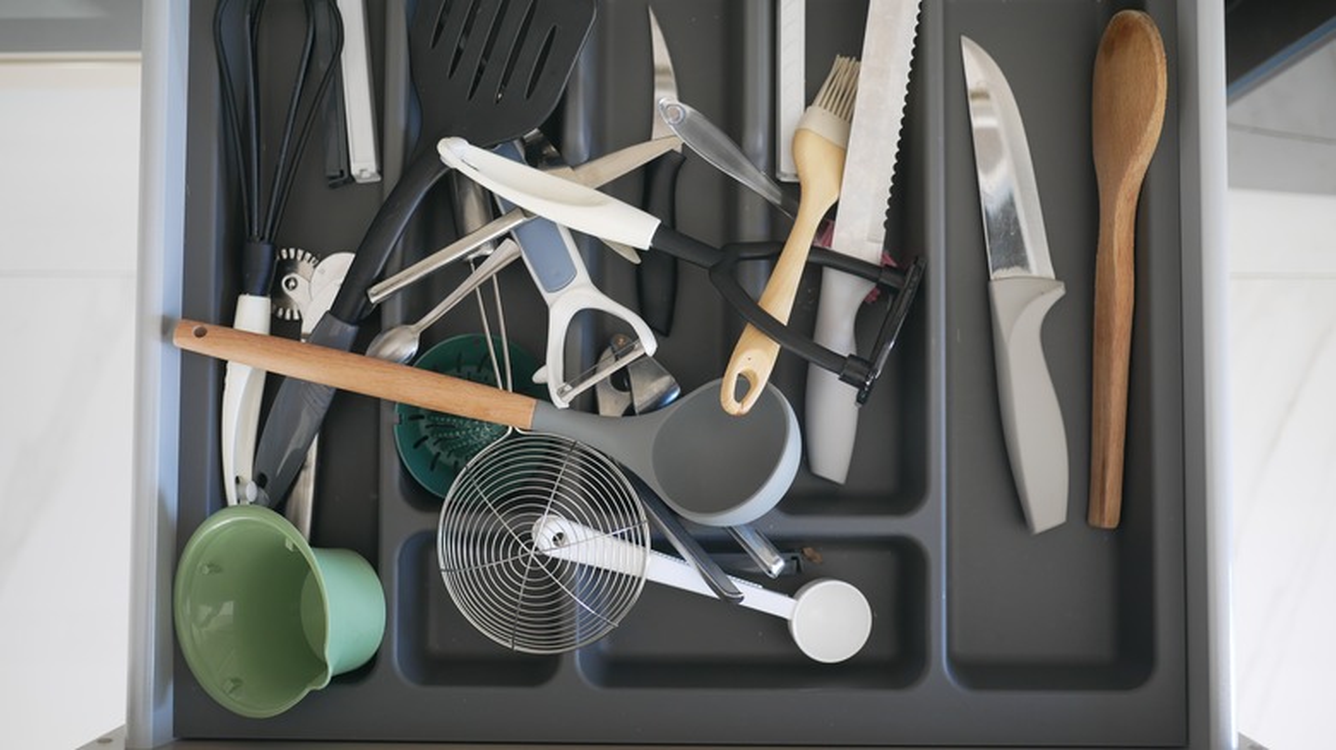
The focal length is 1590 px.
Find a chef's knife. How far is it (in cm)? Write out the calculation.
Position in the image: (1016, 290)
Opposite edges: (972, 40), (1047, 526)
Span in the image = √((1047 − 972)² + (526 − 40)²) = 492 px
Physical span ≈ 24.4 cm
Distance from the camera = focal length × physical span / span in the image = 1590 × 24.4 / 492 = 78.9 cm
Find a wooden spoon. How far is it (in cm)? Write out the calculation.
Position in the image: (1119, 206)
Opposite edges: (1103, 524), (1134, 11)
Span in the image = √((1134 − 1103)² + (524 − 11)²) = 514 px
Physical span ≈ 25.2 cm
Distance from the camera = focal length × physical span / span in the image = 1590 × 25.2 / 514 = 78.0 cm
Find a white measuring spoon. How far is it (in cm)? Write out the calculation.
Position in the image: (804, 612)
Opposite edges: (533, 529), (869, 632)
Span in the image = √((869 − 533)² + (632 − 529)²) = 351 px
Physical span ≈ 17.2 cm
Distance from the camera = focal length × physical span / span in the image = 1590 × 17.2 / 351 = 77.9 cm
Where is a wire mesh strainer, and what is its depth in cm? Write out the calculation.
Position in the image: (514, 557)
Opposite edges: (516, 432), (564, 651)
Span in the image = √((564 − 516)² + (651 − 432)²) = 224 px
Physical span ≈ 11.1 cm
Distance from the camera = focal length × physical span / span in the image = 1590 × 11.1 / 224 = 78.8 cm
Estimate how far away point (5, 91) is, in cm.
96.2
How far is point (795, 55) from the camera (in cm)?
80.0
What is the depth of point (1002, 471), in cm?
79.7
